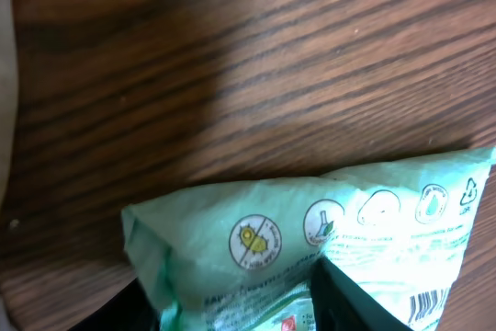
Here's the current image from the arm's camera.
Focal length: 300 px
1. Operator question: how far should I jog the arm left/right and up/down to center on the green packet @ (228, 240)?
3 millimetres left / 22 millimetres up.
